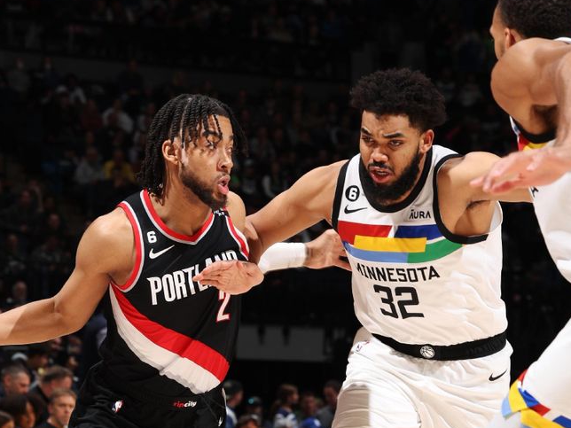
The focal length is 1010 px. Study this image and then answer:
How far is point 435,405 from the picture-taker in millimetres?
4457

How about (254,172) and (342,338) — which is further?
(254,172)

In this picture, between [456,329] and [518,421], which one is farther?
[456,329]

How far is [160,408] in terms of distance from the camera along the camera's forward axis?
14.6 ft

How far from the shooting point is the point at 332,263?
5053mm

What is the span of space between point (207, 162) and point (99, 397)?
3.79ft

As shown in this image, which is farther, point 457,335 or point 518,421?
point 457,335

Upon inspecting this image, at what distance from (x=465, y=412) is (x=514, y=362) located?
8786 mm

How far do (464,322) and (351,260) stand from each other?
57 centimetres

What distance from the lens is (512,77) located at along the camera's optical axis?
3.39m

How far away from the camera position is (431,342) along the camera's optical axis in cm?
450

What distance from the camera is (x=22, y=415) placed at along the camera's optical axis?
7640 mm

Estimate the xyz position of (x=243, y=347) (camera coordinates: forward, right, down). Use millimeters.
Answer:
(13406, -559, 1775)

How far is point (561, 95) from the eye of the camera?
315cm

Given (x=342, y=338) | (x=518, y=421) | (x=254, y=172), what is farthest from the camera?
(x=254, y=172)

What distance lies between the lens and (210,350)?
457 centimetres

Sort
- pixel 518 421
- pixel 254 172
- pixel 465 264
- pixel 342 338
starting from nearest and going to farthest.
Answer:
1. pixel 518 421
2. pixel 465 264
3. pixel 342 338
4. pixel 254 172

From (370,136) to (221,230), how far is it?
84cm

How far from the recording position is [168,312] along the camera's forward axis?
446 cm

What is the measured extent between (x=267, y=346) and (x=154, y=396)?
9029 millimetres

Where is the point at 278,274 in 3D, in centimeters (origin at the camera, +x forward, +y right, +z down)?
(1323, -9, 79)

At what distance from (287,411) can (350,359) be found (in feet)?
19.4

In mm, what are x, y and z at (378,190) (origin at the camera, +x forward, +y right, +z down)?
(4421, 404, -104)
